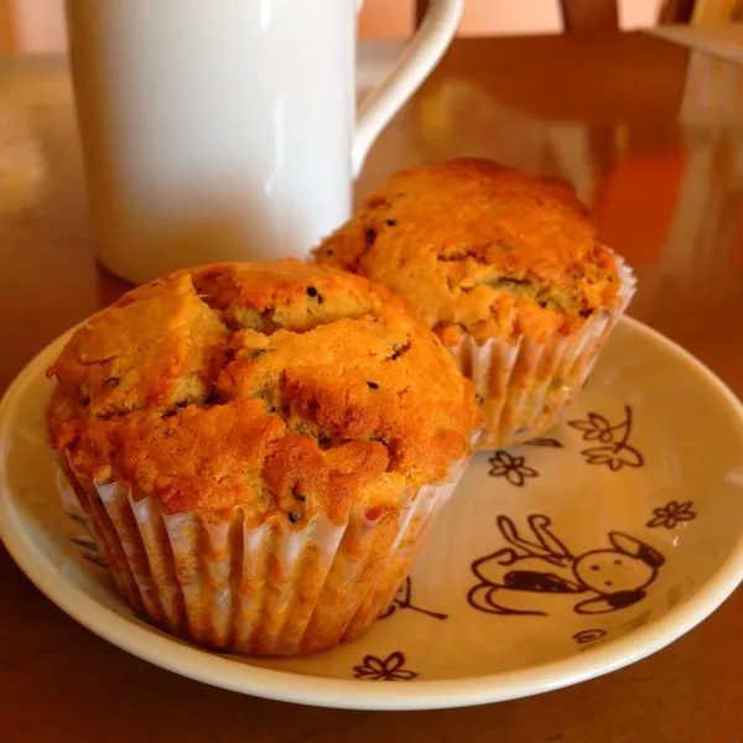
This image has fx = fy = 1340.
The paper cupcake liner near (258,567) lies at roughly 23.0 cm from the camera.
Depth-wise, pixel (30,336) exceeds pixel (56,421) by 9.0 cm.
From the viewpoint of this photo, the muffin near (259,450) is 22.6 cm away.
From where the picture was taken, pixel (274,618) is about 23.6 cm away.
Pixel (295,607) appears at a camera distance of 23.7 cm.
